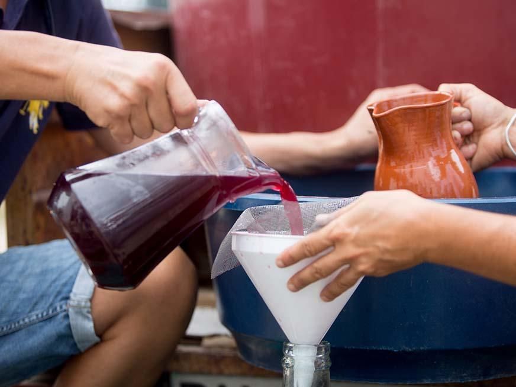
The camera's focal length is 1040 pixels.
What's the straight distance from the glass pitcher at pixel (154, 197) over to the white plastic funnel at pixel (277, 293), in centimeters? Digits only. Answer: 16.3
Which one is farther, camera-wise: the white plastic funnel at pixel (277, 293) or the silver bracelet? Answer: silver bracelet
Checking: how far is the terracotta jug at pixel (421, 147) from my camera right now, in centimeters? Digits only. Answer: 125.9
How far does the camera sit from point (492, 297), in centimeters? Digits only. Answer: 119.7
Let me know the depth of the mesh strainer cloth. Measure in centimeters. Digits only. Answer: 116.2
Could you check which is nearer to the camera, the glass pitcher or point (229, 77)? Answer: glass pitcher
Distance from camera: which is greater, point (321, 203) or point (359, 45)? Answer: point (359, 45)
